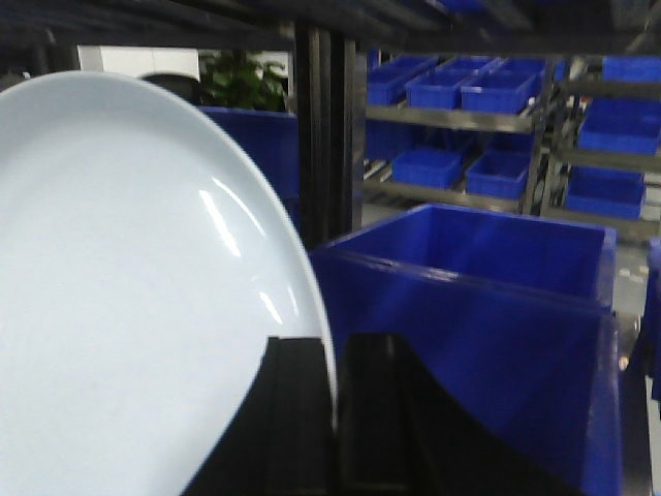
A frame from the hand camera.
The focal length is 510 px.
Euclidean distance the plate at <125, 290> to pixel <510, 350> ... 44.4 centimetres
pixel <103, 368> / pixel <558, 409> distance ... 46.2 centimetres
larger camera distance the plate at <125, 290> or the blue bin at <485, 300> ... the blue bin
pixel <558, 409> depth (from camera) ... 50.5 centimetres
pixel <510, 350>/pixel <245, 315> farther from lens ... pixel <510, 350>
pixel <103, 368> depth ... 18.0 centimetres
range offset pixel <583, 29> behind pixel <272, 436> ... 74.7 centimetres
